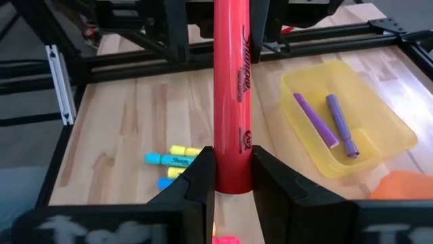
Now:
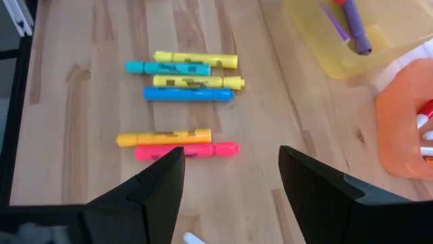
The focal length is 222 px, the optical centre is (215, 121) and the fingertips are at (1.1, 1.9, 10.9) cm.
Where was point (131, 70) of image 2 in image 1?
[150, 161]
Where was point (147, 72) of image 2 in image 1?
[163, 163]
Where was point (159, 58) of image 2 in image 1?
[174, 152]
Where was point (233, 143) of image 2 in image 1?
[235, 237]
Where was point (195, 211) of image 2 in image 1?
out of view
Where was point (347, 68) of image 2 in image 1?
[335, 171]
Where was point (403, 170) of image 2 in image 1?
out of view
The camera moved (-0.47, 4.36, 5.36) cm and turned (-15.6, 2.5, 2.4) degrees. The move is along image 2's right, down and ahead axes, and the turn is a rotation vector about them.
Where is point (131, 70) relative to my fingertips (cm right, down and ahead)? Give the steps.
Match in image 1: (150, 161)
Lens distortion: small
Corrected for the turn = (150, 161) rotated by (15.6, -2.5, -2.4) degrees = (141, 103)
Shift in y = 103 - 70 = 33 px
Pixels from centre = 103 - 121 = -18 px
Depth = (focal length * move down - pixels from centre * move ahead) / shift = (222 * 4.36 - (-18) * 5.36) / 33 = (967.92 - (-96.48)) / 33 = 1064.4 / 33 = 32.3 cm
Right of the camera ~ -12.4 cm
Down from the camera ~ -7.4 cm
Offset = (right, down, depth) - fingertips = (-12.4, -7.4, 32.3) - (1.1, 1.9, 10.9) = (-13.5, -9.3, 21.4) cm
If I closed now, would that point be between the fingertips? no
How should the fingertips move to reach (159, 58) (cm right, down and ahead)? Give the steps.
Match in image 1: (174, 152)
Lens distortion: small
Corrected for the turn = (174, 152) rotated by (15.6, -2.5, -2.4) degrees = (164, 93)
Shift in y = 93 - 58 = 35 px
Pixels from centre = 93 - 121 = -28 px
Depth = (focal length * move down - pixels from centre * move ahead) / shift = (222 * 4.36 - (-28) * 5.36) / 35 = (967.92 - (-150.08)) / 35 = 1118 / 35 = 31.9 cm
Right of the camera ~ -8.2 cm
Down from the camera ~ -9.0 cm
Offset = (right, down, depth) - fingertips = (-8.2, -9.0, 31.9) - (1.1, 1.9, 10.9) = (-9.3, -10.9, 21.0) cm
If I closed now, would that point be between the fingertips? no
